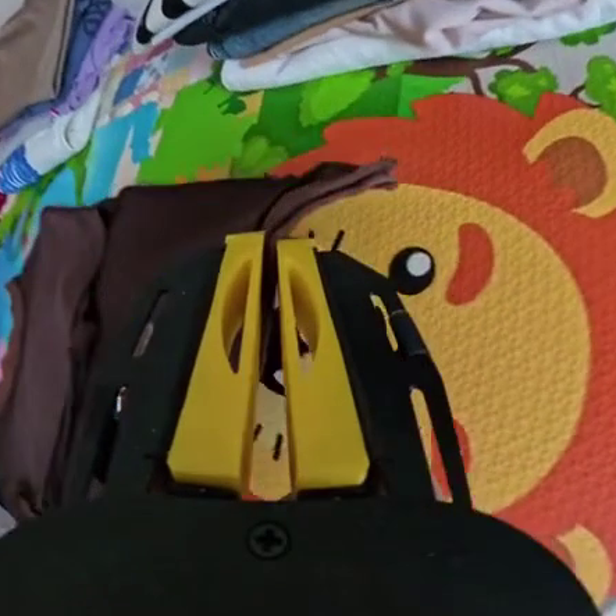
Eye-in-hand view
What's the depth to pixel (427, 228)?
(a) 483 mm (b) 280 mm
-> b
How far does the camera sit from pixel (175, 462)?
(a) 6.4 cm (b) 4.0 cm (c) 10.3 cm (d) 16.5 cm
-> a
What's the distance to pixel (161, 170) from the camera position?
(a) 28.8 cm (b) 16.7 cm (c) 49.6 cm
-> c
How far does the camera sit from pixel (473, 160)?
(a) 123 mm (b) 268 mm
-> b
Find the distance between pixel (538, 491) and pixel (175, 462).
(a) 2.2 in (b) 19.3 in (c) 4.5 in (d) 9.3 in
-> d
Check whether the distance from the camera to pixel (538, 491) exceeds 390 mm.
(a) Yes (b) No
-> b
